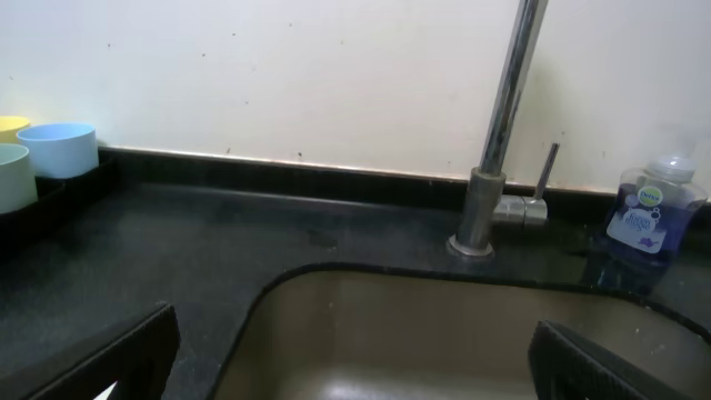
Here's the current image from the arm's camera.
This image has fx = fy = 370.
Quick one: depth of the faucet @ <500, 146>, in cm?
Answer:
37.2 cm.
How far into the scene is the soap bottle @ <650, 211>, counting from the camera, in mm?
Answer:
409 mm.
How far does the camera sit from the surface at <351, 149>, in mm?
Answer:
488 mm.
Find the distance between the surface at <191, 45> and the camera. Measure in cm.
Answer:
44.4 cm.
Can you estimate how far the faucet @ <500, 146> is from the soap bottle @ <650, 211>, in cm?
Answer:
20.2 cm.
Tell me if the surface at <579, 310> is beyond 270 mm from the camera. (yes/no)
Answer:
Yes.
